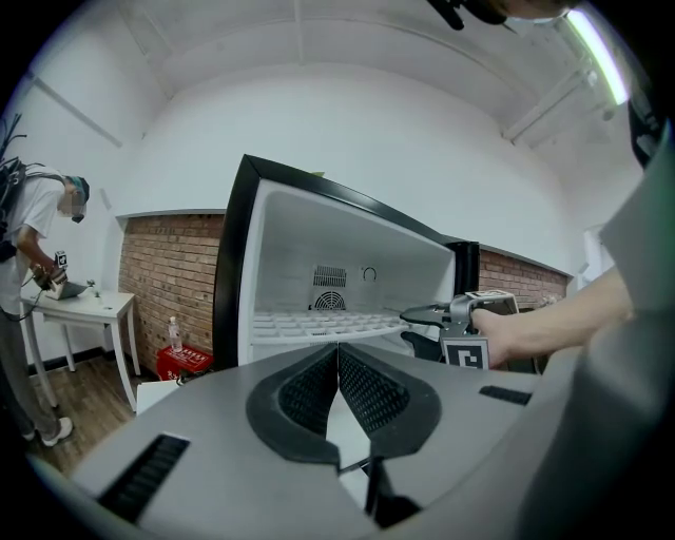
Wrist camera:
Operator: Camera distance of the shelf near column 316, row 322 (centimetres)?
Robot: 25.2 cm.
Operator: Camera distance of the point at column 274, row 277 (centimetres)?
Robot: 32.0 cm.
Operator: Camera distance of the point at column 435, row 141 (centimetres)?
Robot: 80.8 cm.
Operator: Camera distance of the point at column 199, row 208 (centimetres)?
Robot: 72.2 cm.
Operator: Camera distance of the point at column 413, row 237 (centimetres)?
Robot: 22.2 cm.
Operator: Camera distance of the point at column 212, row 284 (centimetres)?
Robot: 80.6 cm.
